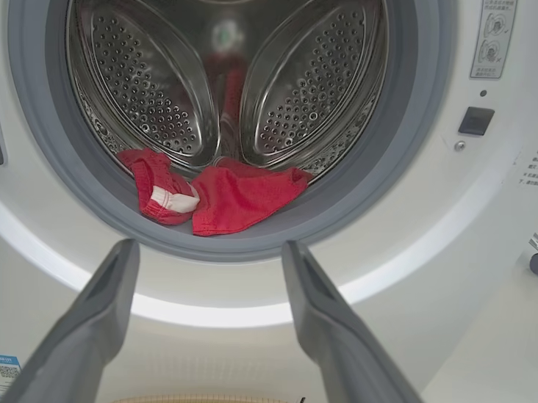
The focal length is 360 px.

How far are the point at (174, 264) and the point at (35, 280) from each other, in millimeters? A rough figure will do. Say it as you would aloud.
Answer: One hundred forty-nine millimetres
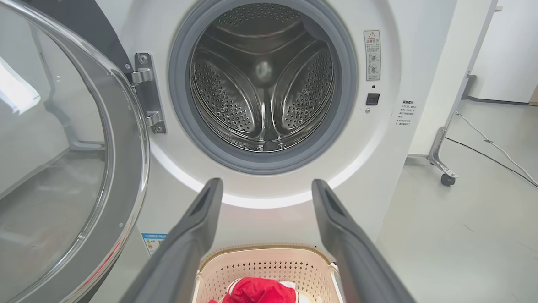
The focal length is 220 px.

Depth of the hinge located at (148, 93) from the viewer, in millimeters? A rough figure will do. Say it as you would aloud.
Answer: Four hundred three millimetres
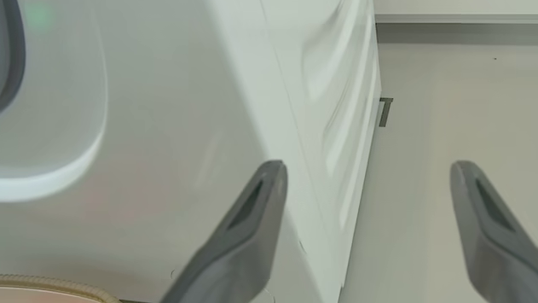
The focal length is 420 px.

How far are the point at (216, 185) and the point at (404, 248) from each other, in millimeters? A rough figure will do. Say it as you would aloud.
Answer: Three hundred twenty millimetres
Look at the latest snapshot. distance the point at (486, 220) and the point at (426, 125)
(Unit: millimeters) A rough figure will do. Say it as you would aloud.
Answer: Six hundred fifty-five millimetres
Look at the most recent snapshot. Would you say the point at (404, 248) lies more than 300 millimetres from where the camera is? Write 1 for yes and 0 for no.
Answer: 1
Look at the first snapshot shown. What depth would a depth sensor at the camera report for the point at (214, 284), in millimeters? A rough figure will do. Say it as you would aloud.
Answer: Three hundred sixty-nine millimetres
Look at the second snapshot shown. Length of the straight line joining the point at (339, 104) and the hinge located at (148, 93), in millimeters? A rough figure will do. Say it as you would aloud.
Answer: Three hundred forty-three millimetres
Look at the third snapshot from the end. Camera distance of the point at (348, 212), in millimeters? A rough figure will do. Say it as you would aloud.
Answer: Three hundred forty-six millimetres
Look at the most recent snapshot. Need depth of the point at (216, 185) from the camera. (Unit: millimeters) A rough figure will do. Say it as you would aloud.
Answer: Three hundred twenty-seven millimetres
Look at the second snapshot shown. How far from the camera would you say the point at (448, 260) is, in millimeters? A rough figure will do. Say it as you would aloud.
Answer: Seven hundred eighty-six millimetres
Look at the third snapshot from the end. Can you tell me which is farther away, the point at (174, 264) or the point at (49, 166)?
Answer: The point at (174, 264)
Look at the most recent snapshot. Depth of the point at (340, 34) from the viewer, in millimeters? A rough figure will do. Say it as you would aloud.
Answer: Four hundred seventy-four millimetres
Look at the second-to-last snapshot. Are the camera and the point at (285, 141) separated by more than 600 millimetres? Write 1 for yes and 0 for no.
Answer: 0
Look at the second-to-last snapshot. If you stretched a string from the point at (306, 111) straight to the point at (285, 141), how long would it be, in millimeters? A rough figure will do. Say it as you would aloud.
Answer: Eighty-one millimetres
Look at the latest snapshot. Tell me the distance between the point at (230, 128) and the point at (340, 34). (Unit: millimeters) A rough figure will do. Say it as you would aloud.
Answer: Two hundred fifty millimetres
